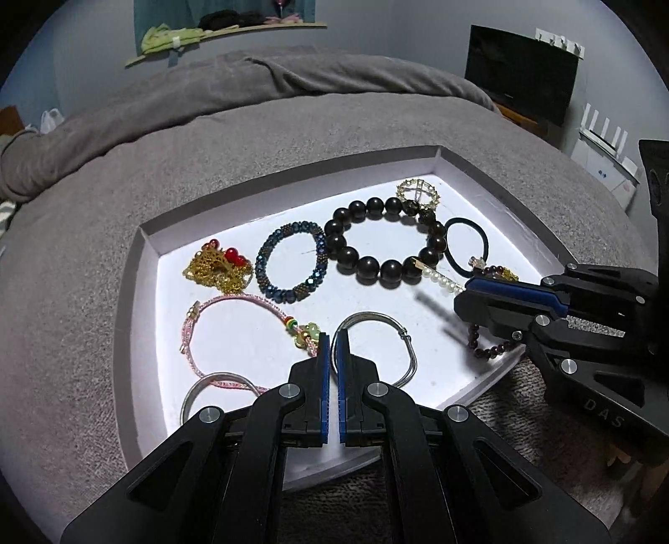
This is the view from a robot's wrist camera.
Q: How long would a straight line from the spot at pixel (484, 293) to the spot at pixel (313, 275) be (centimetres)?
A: 10.2 centimetres
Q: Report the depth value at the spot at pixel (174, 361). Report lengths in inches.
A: 5.0 inches
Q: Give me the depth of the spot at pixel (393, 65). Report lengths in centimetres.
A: 54.2 centimetres
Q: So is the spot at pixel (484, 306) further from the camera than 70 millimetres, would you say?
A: Yes
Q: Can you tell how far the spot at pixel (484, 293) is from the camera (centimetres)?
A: 11.4 centimetres
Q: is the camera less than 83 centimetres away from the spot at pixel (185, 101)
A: Yes
